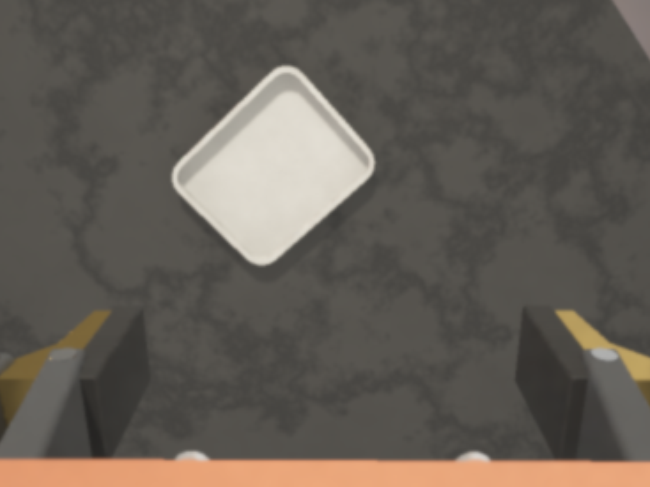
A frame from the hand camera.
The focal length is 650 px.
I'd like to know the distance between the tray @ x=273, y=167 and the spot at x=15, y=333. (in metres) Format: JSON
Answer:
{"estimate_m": 0.222}
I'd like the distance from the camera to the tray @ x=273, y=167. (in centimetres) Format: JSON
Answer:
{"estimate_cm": 42.2}
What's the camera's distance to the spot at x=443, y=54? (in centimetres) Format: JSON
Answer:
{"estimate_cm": 40.6}
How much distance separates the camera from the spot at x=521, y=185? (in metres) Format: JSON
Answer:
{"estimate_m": 0.436}
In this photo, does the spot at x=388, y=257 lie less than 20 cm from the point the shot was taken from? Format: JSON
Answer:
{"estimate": false}
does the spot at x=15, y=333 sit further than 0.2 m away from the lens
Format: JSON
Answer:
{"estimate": true}
